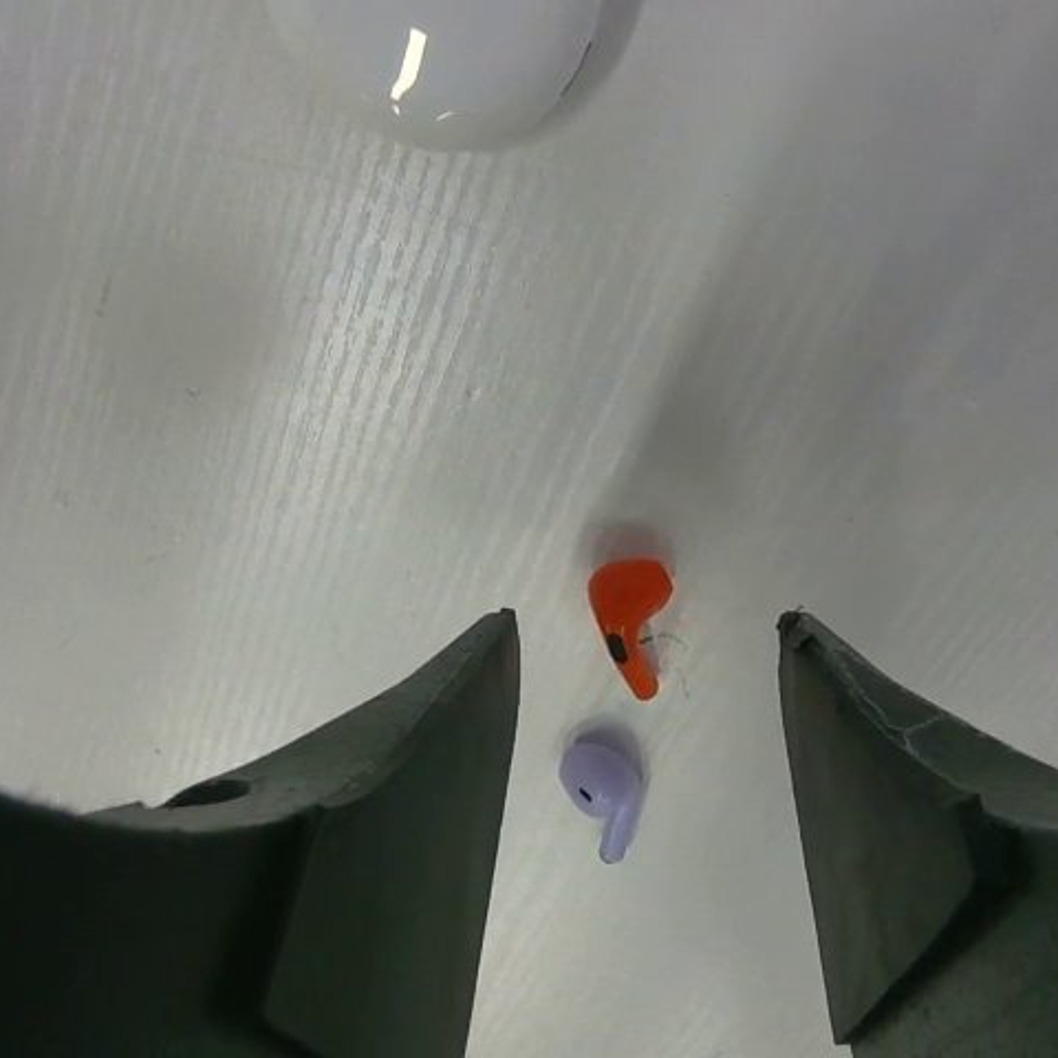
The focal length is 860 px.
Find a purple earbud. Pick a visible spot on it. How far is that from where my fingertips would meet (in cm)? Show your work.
Where the fingertips would meet: pixel (648, 629), depth ≈ 14.9 cm
Purple earbud: pixel (602, 781), depth ≈ 18.1 cm
Ahead = object depth - fingertip depth = 18.1 - 14.9 = 3.2 cm
Right of the fingertips ≈ -1.0 cm
Down from the fingertips ≈ 3.6 cm
Distance = sqrt(ahead^2 + right^2 + down^2) = sqrt(3.2^2 + (-1.0)^2 + 3.6^2) = 4.9 cm
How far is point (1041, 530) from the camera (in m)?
0.17
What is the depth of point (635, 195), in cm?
14.4
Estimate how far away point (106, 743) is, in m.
0.20
